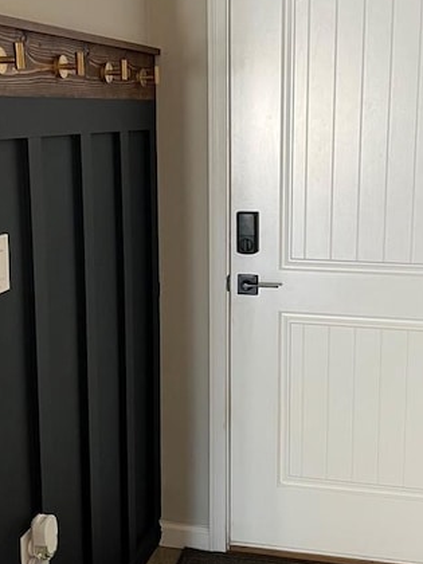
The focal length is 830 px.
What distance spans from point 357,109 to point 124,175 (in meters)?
0.73

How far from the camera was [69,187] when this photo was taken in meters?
2.08

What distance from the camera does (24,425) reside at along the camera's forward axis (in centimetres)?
191

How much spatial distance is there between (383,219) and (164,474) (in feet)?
3.75

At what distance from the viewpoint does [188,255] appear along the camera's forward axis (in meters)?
2.69

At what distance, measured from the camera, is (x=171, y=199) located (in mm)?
2679

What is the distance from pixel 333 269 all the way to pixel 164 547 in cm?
113

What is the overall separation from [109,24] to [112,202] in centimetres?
50

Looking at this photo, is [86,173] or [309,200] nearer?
[86,173]

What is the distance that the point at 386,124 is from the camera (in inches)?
96.4

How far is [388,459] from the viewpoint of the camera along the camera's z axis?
105 inches

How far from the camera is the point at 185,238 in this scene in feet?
8.80

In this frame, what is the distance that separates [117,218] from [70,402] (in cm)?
55

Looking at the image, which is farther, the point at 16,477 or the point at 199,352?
the point at 199,352

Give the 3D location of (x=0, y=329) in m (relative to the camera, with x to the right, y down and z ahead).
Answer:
(-0.44, 0.10, 1.78)

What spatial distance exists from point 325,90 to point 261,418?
1073 mm

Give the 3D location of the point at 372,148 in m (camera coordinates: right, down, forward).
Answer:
(0.49, -0.40, 2.47)

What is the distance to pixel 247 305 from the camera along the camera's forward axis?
8.76 ft

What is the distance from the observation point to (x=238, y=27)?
2515mm

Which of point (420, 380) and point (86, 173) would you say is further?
point (420, 380)

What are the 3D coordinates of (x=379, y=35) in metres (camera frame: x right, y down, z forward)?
(0.50, -0.73, 2.41)
